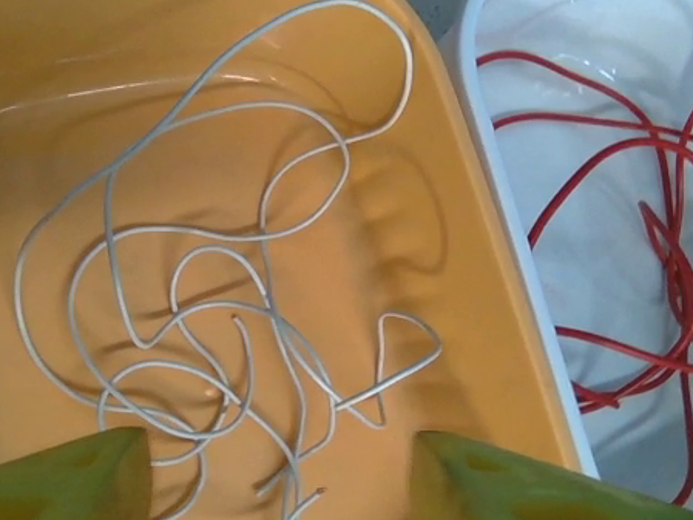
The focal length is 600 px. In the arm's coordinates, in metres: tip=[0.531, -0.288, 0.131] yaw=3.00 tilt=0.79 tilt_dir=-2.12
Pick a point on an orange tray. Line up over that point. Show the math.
Orange tray: pixel (2, 67)
Going straight down, the gripper lands at: (155, 425)
Error right in the picture ≈ -0.054 m
Error up in the picture ≈ 0.099 m
Picture right, in the arm's axes = (cos(yaw), sin(yaw)) = (cos(3.00), sin(3.00)) = (-0.990, 0.141)
Picture up, in the arm's axes = (-sin(yaw), cos(yaw)) = (-0.141, -0.990)
Move = error right × picture right + error up × picture up = -0.054 × (-0.990, 0.141) + 0.099 × (-0.141, -0.990) = (0.040, -0.106) m
Goal = tip + move = (0.531, -0.288) + (0.040, -0.106) = (0.571, -0.394) m
Distance to move = √(0.040² + (-0.106)²) = 0.113 m
Lined up to begin with (within 0.02 m)? 0.113 ≥ 0.02, so no
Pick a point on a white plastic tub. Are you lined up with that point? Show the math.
White plastic tub: pixel (636, 19)
Going straight down, the gripper lands at: (155, 425)
Error right in the picture ≈ 0.195 m
Error up in the picture ≈ 0.169 m
Picture right, in the arm's axes = (cos(yaw), sin(yaw)) = (cos(3.00), sin(3.00)) = (-0.990, 0.141)
Picture up, in the arm's axes = (-sin(yaw), cos(yaw)) = (-0.141, -0.990)
Move = error right × picture right + error up × picture up = 0.195 × (-0.990, 0.141) + 0.169 × (-0.141, -0.990) = (-0.217, -0.140) m
Goal = tip + move = (0.531, -0.288) + (-0.217, -0.140) = (0.314, -0.428) m
Distance to move = √((-0.217)² + (-0.140)²) = 0.258 m
Lined up (within 0.02 m)? 0.258 ≥ 0.02, so no
